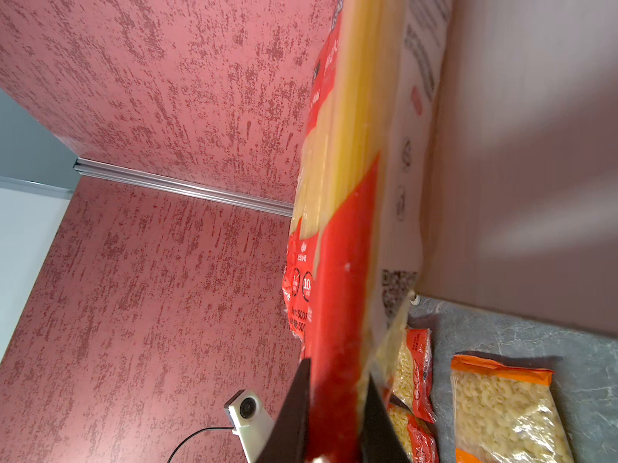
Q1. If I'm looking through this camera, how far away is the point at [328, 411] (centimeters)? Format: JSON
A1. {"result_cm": 6}

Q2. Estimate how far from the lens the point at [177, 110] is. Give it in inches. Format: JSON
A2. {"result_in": 21}

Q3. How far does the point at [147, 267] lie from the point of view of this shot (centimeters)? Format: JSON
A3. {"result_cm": 79}

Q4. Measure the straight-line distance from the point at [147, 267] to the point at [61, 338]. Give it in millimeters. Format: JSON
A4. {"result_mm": 235}

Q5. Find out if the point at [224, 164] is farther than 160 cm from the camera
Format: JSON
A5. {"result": false}

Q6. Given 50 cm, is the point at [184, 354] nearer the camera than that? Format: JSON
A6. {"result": false}

